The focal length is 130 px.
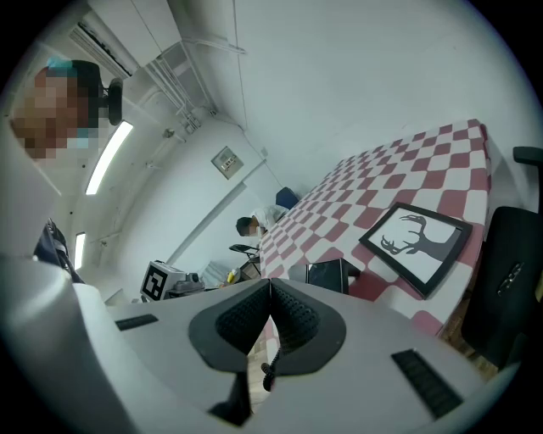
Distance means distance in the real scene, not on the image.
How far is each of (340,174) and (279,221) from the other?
1.831 feet

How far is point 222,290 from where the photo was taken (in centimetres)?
8.4

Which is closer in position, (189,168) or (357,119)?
(357,119)

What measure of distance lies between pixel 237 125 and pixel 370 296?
308.6 centimetres

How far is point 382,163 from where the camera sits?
45.5cm

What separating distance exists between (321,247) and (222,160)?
2.644 m

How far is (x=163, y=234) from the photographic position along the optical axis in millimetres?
2486

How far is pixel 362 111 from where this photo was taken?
501 millimetres

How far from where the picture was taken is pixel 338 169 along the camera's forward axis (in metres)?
0.865

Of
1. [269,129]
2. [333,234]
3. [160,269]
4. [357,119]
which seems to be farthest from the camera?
[269,129]

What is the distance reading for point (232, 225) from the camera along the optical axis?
266.8cm

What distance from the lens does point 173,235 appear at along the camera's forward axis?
2.528 meters

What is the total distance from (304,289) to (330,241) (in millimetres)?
348

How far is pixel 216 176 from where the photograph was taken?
246.9 centimetres

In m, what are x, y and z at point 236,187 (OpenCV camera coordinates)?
(-0.709, -0.583, 2.565)

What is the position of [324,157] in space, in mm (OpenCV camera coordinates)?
(531, -581, 1149)

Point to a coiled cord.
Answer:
(270, 374)

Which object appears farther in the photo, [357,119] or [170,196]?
[170,196]
